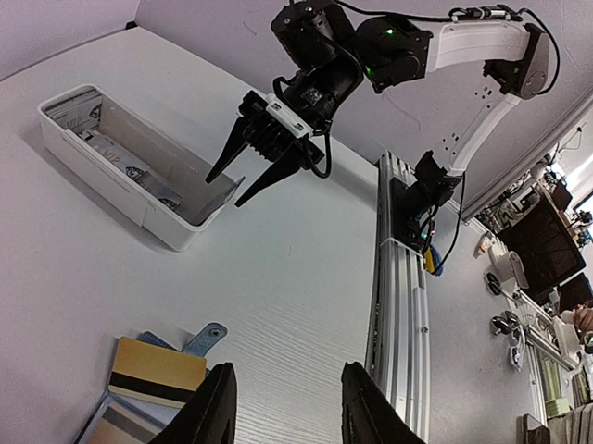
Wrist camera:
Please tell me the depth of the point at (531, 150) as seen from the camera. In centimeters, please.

64 cm

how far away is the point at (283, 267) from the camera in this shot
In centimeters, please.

41 cm

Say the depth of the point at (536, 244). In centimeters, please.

146 cm

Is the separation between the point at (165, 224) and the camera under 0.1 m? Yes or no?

no

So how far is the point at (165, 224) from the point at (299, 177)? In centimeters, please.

29 cm

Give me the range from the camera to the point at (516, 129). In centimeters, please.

62 cm

